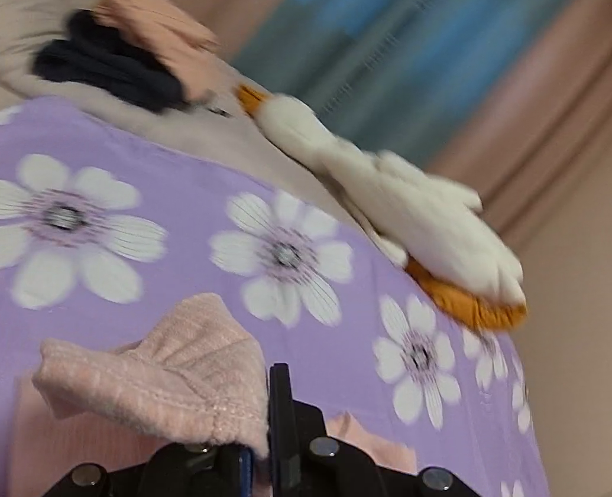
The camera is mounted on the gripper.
What's the depth to the point at (264, 263)? (in inches)
About 20.5 inches.
So how far is the point at (47, 241) from the point at (73, 91)? (in inches)
Just about 12.1 inches.
Depth to the point at (436, 480), please. (in inches)
2.5 inches.
Find the distance between the point at (73, 91) and the camera. (in inches)
Depth: 17.8 inches.
quick check: the point at (291, 135) or the point at (53, 108) closer to cam?
Going with the point at (53, 108).
distance camera the point at (47, 241)
(in inches)
About 11.8 inches from the camera.
